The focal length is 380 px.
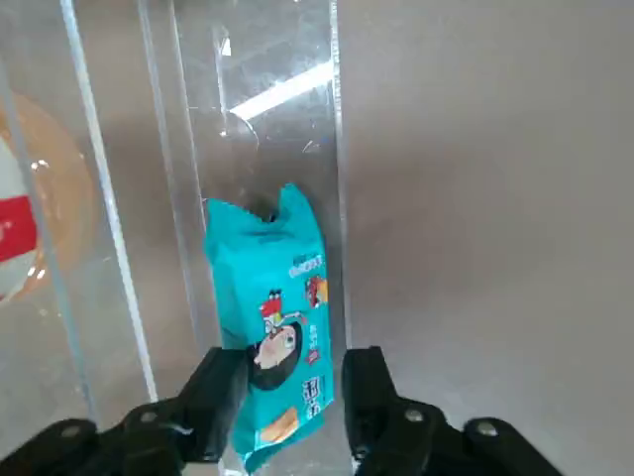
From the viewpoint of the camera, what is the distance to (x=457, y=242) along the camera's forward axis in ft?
0.648

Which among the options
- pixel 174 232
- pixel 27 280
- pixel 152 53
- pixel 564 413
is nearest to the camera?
pixel 27 280

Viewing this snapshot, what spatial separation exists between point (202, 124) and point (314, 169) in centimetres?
5.9

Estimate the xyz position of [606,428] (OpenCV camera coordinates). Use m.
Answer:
(0.169, 0.110, 0.224)

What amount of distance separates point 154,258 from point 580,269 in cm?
22.6

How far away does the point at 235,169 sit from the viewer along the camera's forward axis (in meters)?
0.192

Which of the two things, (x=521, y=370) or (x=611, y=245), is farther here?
(x=521, y=370)

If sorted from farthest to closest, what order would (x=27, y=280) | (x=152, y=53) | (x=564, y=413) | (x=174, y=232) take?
(x=564, y=413) > (x=174, y=232) > (x=152, y=53) > (x=27, y=280)

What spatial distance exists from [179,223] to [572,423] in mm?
253

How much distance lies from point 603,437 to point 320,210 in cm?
21.6

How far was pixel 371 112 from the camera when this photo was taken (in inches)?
7.16

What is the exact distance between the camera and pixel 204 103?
0.603 ft

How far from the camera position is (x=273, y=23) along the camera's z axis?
0.173 m

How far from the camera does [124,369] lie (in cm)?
22.7

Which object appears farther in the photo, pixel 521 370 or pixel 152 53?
pixel 521 370

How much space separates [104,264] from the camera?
208 millimetres

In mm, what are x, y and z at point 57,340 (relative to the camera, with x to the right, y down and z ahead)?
(-154, 58, 224)

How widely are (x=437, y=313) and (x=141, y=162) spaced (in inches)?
6.87

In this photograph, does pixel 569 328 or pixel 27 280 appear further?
pixel 569 328

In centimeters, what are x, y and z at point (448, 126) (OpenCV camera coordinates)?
(6.1, -5.5, 18.2)

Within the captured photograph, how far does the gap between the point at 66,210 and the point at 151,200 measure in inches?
3.44

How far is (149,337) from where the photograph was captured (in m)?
0.221

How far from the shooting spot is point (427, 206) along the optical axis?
7.61 inches
